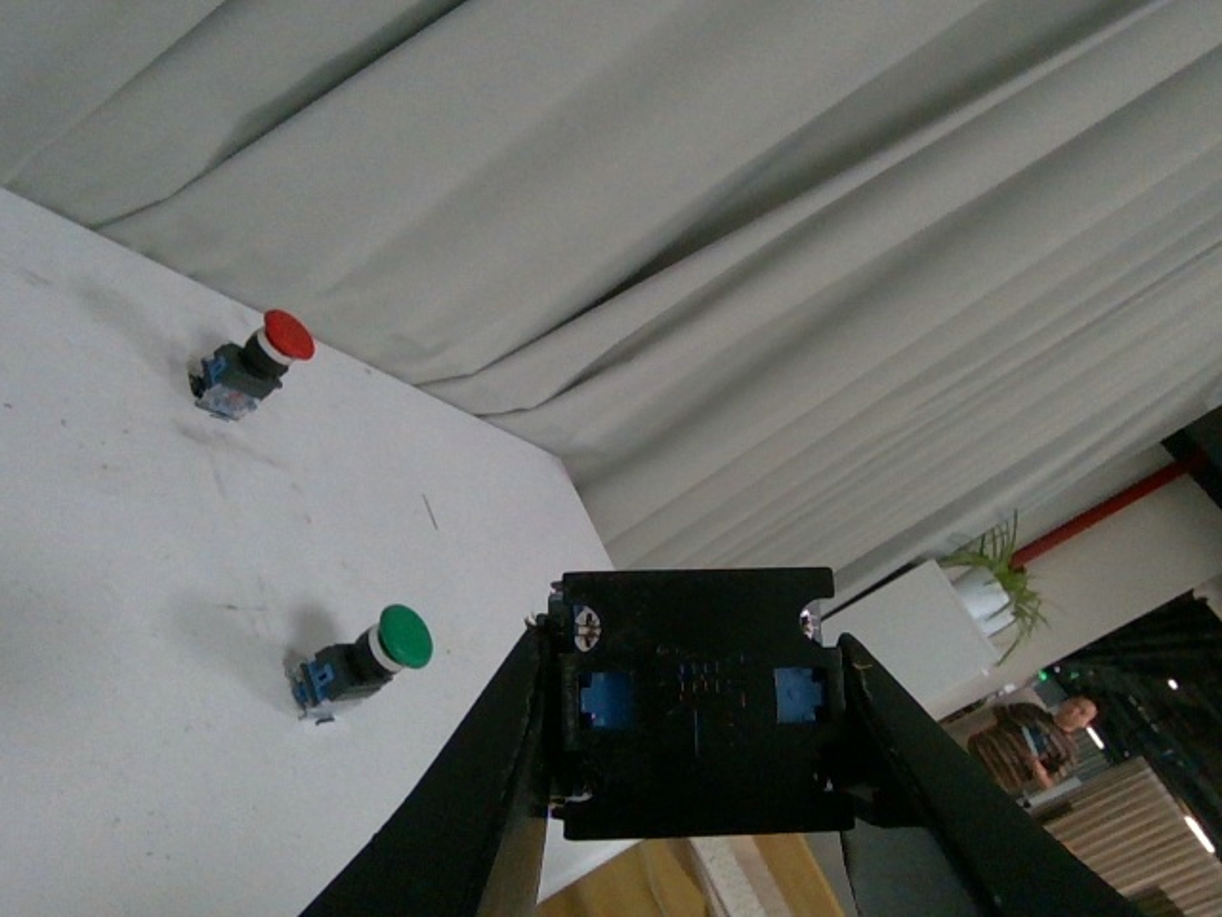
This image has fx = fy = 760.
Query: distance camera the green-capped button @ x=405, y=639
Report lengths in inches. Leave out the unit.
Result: 16.4
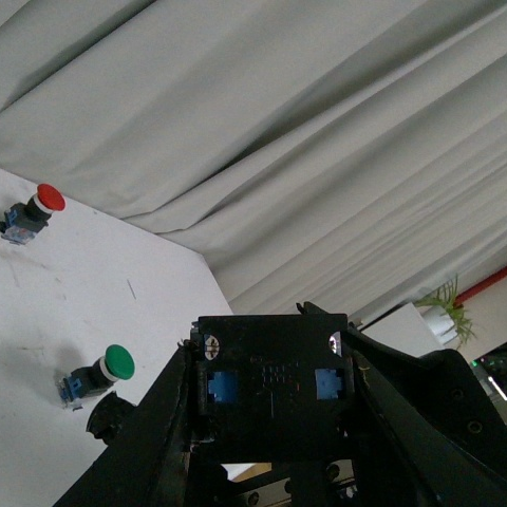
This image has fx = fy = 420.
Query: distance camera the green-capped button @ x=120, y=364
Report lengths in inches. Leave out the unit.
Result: 16.5
